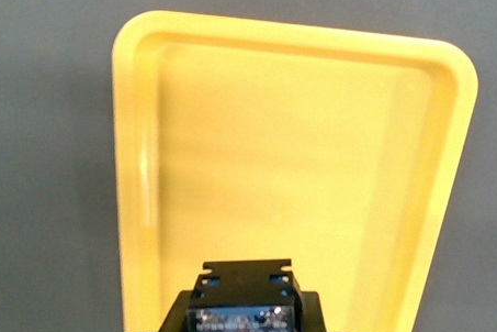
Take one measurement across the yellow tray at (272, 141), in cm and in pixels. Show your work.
True size ≈ 26.2 cm
Edge pixels: (117, 169), (445, 202)
Size in pixels = sqrt((445 - 117)^2 + (202 - 169)^2) = 330 px
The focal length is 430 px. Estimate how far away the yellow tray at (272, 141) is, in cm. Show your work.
Distance = focal length * true size / size in pixels = 430 * 26.2 / 330 = 34.1 cm
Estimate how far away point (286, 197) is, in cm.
37.0
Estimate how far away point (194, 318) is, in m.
0.132
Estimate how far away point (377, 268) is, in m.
0.391
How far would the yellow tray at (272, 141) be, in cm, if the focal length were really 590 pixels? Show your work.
Distance = focal length * true size / size in pixels = 590 * 26.2 / 330 = 46.8 cm
